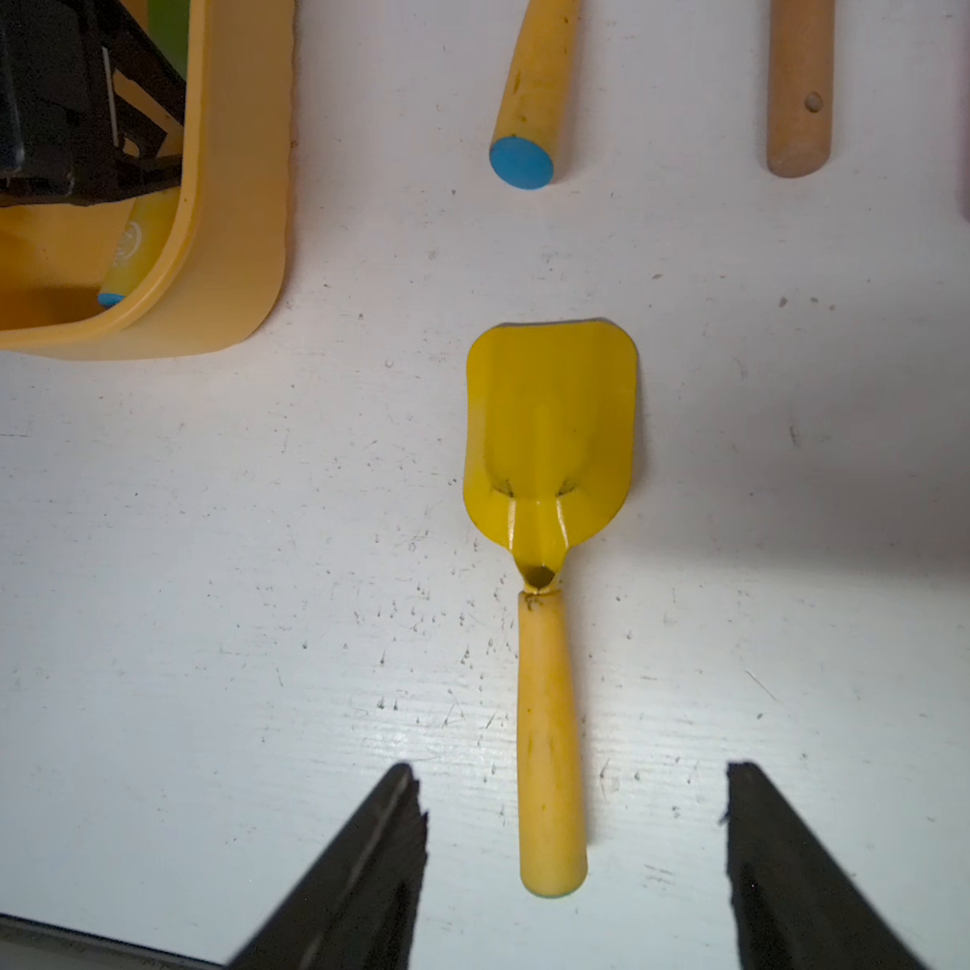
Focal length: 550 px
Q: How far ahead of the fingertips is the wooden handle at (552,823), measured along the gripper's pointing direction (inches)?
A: 2.3 in
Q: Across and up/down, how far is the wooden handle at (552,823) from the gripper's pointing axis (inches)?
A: left 0.2 in; down 3.8 in
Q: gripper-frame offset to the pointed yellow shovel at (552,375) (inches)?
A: left 0.3 in; up 1.1 in; forward 5.7 in
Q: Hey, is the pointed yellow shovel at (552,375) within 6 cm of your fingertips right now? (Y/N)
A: N
